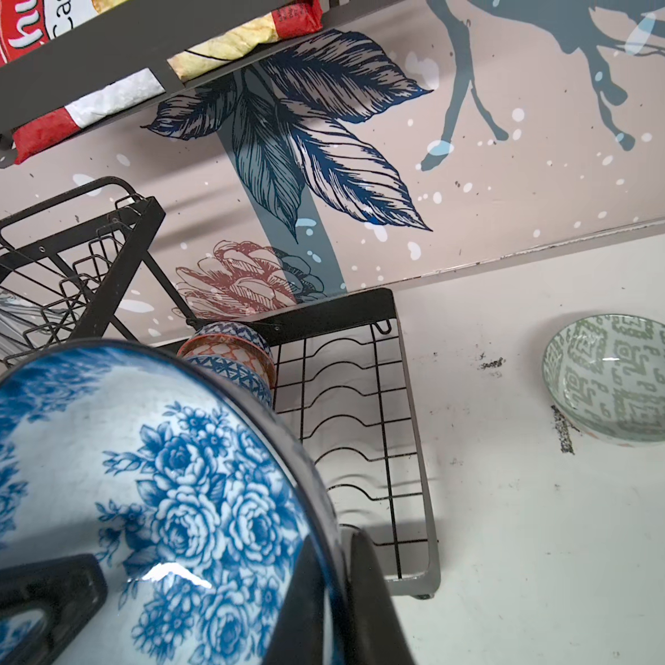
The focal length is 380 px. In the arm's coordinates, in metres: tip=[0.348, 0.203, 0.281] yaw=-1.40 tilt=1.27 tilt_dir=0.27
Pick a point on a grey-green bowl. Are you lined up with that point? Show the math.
Grey-green bowl: pixel (630, 379)
Spot straight below the gripper: (332, 551)
Error right in the image ≈ 0.209 m
Error up in the image ≈ 0.185 m
Image right, in the arm's axes = (cos(yaw), sin(yaw)) = (cos(-1.40), sin(-1.40)) = (0.170, -0.985)
Image up, in the arm's axes = (-sin(yaw), cos(yaw)) = (0.985, 0.170)
Move = error right × image right + error up × image up = 0.209 × (0.170, -0.985) + 0.185 × (0.985, 0.170) = (0.218, -0.174) m
New position = tip + move = (0.348, 0.203) + (0.218, -0.174) = (0.566, 0.029) m
Distance to move = √(0.218² + (-0.174)²) = 0.279 m
Lined up (within 0.02 m)? 0.279 ≥ 0.02, so no
